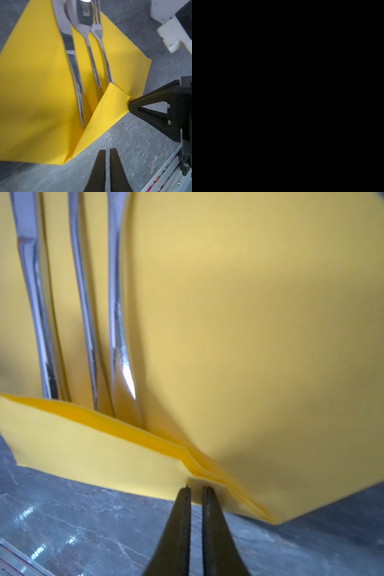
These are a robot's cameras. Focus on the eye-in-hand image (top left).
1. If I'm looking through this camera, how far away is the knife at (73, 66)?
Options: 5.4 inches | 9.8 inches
5.4 inches
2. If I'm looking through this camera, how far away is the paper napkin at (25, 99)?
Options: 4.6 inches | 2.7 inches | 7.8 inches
4.6 inches
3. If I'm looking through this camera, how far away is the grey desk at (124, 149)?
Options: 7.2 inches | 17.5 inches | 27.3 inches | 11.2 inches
7.2 inches
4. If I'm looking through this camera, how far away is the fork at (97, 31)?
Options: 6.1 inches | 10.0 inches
6.1 inches
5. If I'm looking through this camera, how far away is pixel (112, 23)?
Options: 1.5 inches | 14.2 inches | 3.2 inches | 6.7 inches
6.7 inches
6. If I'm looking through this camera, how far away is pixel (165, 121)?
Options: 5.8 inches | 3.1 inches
5.8 inches
